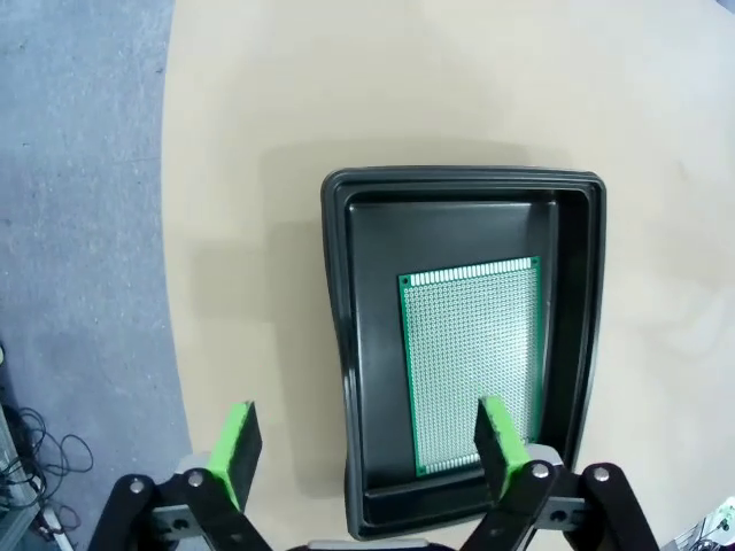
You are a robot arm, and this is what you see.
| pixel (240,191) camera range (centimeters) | 18 |
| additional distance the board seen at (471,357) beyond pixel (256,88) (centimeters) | 4 |
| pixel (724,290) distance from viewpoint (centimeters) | 26 |
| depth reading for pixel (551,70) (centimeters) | 20 |
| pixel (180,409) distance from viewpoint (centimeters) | 106 |
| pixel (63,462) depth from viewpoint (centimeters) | 102 |
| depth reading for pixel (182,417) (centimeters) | 106 |
